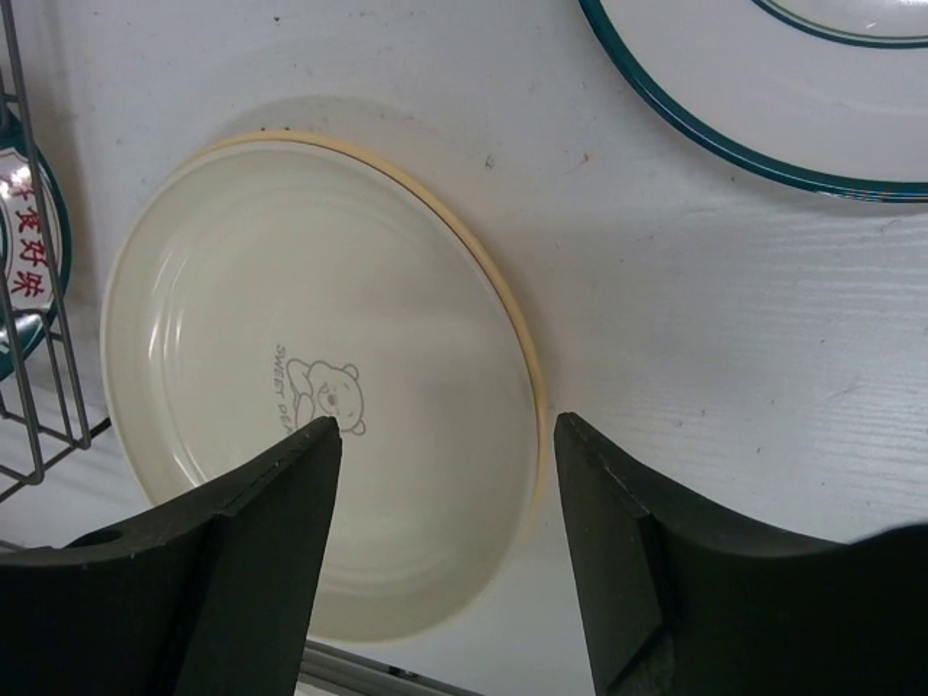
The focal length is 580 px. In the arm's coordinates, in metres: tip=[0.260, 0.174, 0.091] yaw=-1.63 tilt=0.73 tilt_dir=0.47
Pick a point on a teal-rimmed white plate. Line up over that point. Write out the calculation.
Teal-rimmed white plate: at (23, 253)
Where the gripper would land: (515, 370)
Gap right in the image: about -0.243 m
Gap up in the image: about 0.035 m
Image right, in the arm's axes = (cos(yaw), sin(yaw)) = (cos(-1.63), sin(-1.63)) = (-0.059, -0.998)
Image up, in the arm's axes = (-sin(yaw), cos(yaw)) = (0.998, -0.059)
Move = gap right * image right + gap up * image up = -0.243 * (-0.059, -0.998) + 0.035 * (0.998, -0.059) = (0.049, 0.240) m
New position = tip + move = (0.260, 0.174) + (0.049, 0.240) = (0.309, 0.414) m
Distance to move = sqrt(0.049^2 + 0.240^2) = 0.245 m
Lined up before moving (within 0.02 m)? 0.245 >= 0.02, so no
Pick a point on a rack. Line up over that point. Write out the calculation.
Rack: at (60, 431)
Where the gripper would land: (515, 370)
Gap right in the image: about -0.298 m
Gap up in the image: about -0.078 m
Image right, in the arm's axes = (cos(yaw), sin(yaw)) = (cos(-1.63), sin(-1.63)) = (-0.059, -0.998)
Image up, in the arm's axes = (-sin(yaw), cos(yaw)) = (0.998, -0.059)
Move = gap right * image right + gap up * image up = -0.298 * (-0.059, -0.998) + (-0.078) * (0.998, -0.059) = (-0.060, 0.302) m
New position = tip + move = (0.260, 0.174) + (-0.060, 0.302) = (0.200, 0.476) m
Distance to move = sqrt((-0.060)^2 + 0.302^2) = 0.308 m
Lined up before moving (within 0.02 m)? 0.308 >= 0.02, so no
